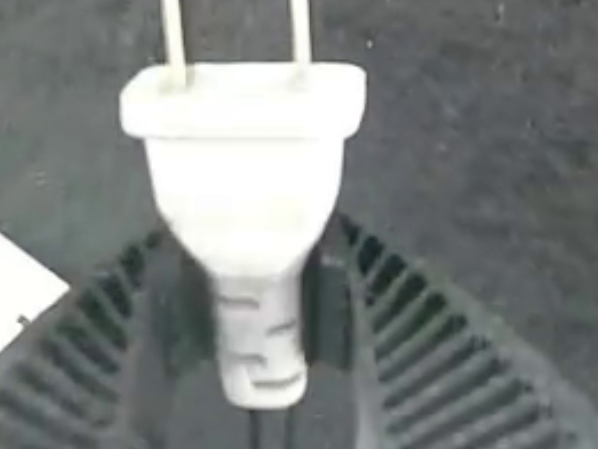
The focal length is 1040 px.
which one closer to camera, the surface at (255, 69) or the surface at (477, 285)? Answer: The surface at (255, 69)
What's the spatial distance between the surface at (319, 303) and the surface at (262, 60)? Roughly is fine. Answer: 10 centimetres
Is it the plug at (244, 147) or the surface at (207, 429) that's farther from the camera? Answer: The surface at (207, 429)
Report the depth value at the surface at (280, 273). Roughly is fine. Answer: 12 centimetres
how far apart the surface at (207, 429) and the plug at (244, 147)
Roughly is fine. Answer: 9 centimetres
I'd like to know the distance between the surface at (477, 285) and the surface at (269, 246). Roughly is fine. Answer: 9 centimetres
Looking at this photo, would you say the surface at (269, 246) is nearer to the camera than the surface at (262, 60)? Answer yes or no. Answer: Yes
